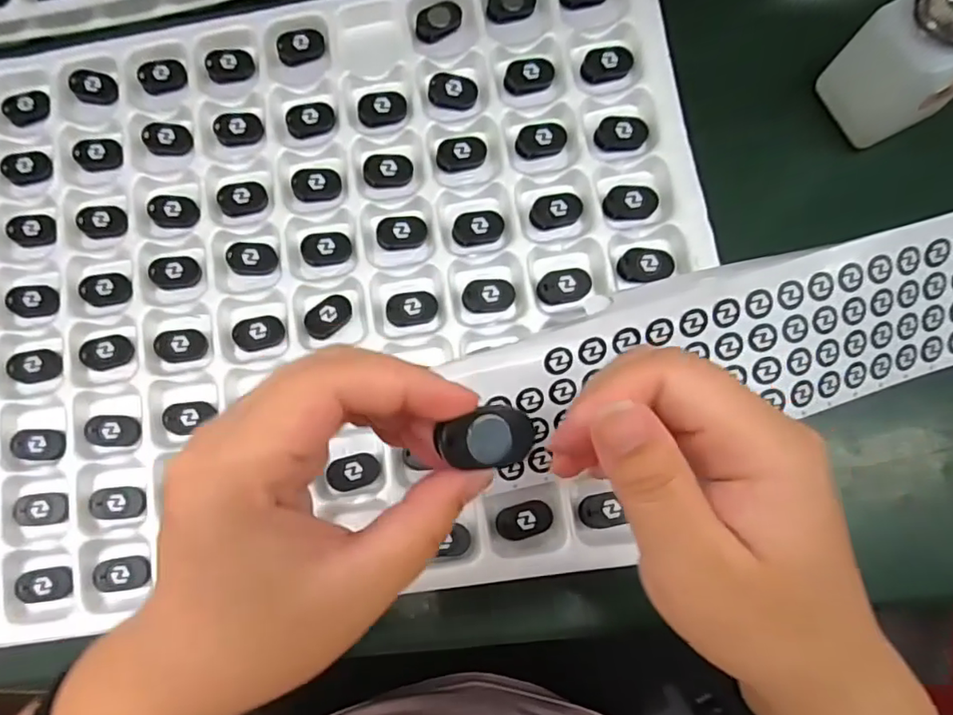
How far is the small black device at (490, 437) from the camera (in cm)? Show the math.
Edge pixels: (439, 455), (532, 424)
Physical size: about 2.8 cm
Size in the image = sqrt((532 - 439)^2 + (455 - 424)^2) = 98 px
Focal length: about 560 px
Depth = focal length * physical size / size in the image = 560 * 2.8 / 98 = 16.0 cm
